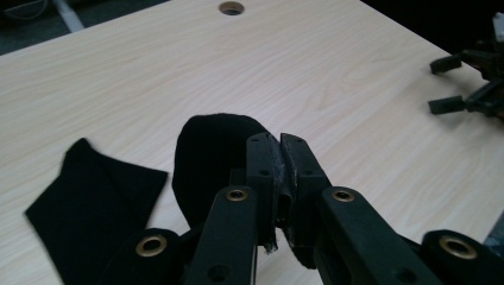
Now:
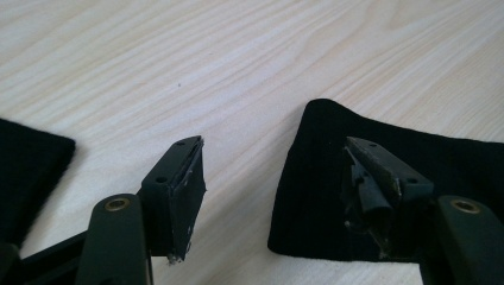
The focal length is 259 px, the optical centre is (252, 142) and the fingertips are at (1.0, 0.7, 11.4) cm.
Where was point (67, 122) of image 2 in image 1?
[168, 161]
